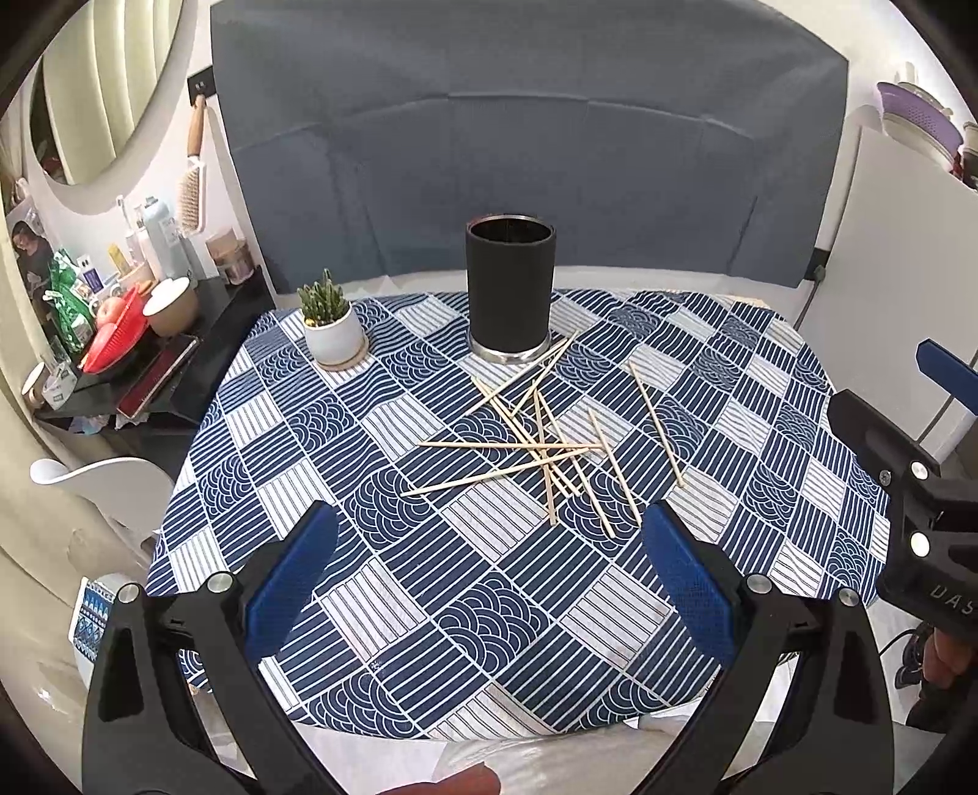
Input: From the camera, which is not to the left of the other, the small potted cactus at (330, 324) or the pale wooden chopstick at (680, 481)? Format: JSON
Output: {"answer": "the pale wooden chopstick"}
Input: In a horizontally mirrored copy of this shot, the small potted cactus at (330, 324) sits on which side of the pale wooden chopstick at (680, 481), left or right? Format: JSON
Output: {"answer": "right"}
